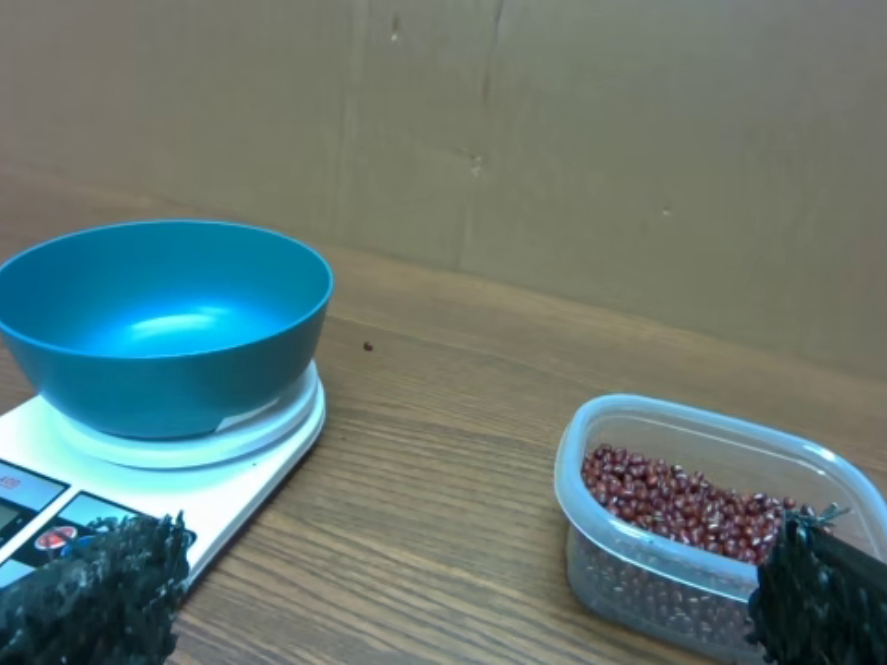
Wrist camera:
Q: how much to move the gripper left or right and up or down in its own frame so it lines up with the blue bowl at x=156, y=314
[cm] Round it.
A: To center the blue bowl at x=156, y=314 on the tool axis, the gripper moves 21 centimeters left and 8 centimeters down.
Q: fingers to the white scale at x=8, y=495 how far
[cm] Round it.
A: Something like 29 centimeters.
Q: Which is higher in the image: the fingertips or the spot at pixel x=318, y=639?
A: In the image, the fingertips appear higher than the spot at pixel x=318, y=639.
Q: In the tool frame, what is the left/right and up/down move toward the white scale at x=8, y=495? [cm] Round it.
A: The gripper should go 23 centimeters left and 12 centimeters down.
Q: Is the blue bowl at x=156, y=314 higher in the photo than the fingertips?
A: Yes.
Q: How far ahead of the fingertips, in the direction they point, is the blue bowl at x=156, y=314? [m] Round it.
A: It's 0.28 meters.
